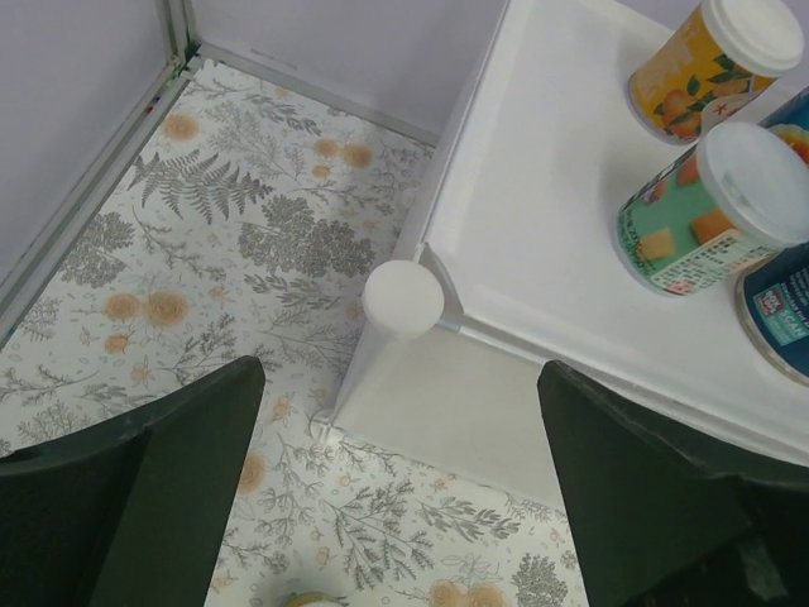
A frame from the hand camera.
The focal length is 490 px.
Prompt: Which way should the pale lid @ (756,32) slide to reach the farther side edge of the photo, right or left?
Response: Left.

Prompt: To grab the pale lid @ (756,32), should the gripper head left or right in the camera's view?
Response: Right.

